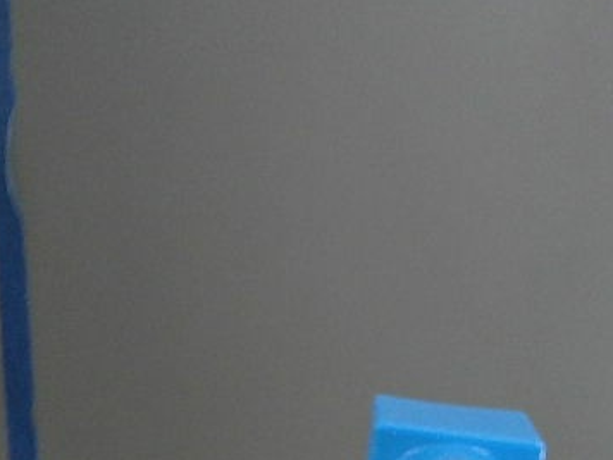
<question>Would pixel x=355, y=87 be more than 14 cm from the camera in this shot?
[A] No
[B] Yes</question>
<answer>[B] Yes</answer>
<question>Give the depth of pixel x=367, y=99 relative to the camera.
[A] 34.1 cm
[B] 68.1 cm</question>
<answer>[A] 34.1 cm</answer>
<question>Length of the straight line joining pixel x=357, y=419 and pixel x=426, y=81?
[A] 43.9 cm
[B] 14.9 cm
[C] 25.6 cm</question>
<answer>[B] 14.9 cm</answer>
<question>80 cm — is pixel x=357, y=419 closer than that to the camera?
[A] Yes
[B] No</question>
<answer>[A] Yes</answer>
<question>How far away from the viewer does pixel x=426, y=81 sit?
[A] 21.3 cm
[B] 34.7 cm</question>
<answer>[B] 34.7 cm</answer>
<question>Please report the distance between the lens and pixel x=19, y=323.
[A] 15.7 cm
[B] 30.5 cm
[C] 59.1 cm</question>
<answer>[B] 30.5 cm</answer>
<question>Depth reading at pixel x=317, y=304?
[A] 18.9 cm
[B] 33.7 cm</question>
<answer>[B] 33.7 cm</answer>
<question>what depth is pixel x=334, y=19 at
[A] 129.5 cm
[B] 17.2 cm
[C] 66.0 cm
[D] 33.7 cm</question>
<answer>[D] 33.7 cm</answer>
